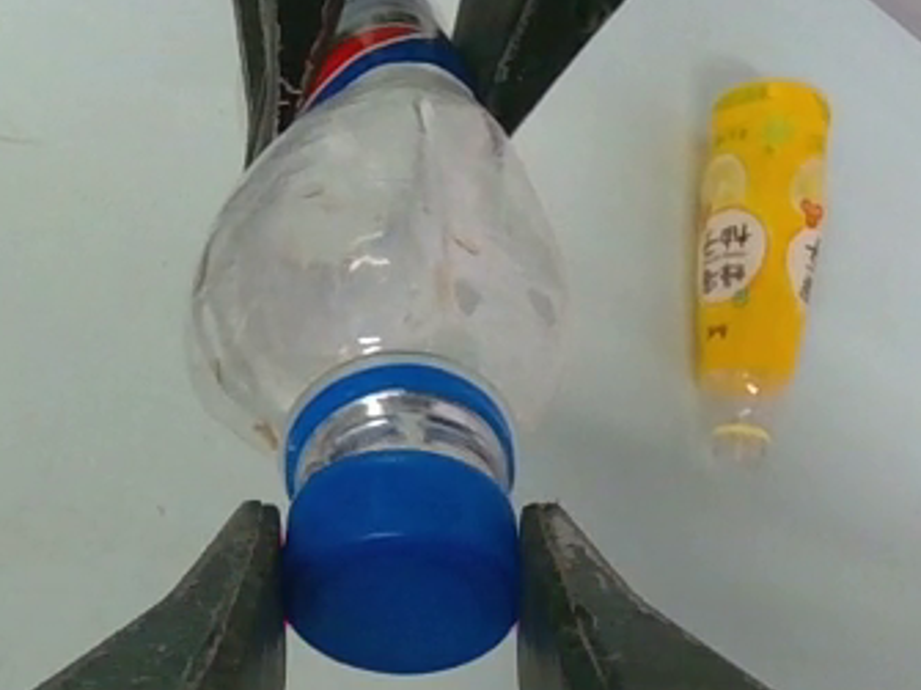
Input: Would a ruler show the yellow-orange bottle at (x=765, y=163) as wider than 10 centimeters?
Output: No
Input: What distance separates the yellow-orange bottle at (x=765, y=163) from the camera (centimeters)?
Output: 64.0 centimeters
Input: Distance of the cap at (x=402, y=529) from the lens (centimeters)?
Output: 13.3 centimeters
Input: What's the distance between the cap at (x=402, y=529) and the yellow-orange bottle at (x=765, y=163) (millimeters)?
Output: 560 millimeters
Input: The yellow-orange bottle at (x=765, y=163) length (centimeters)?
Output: 21.2 centimeters
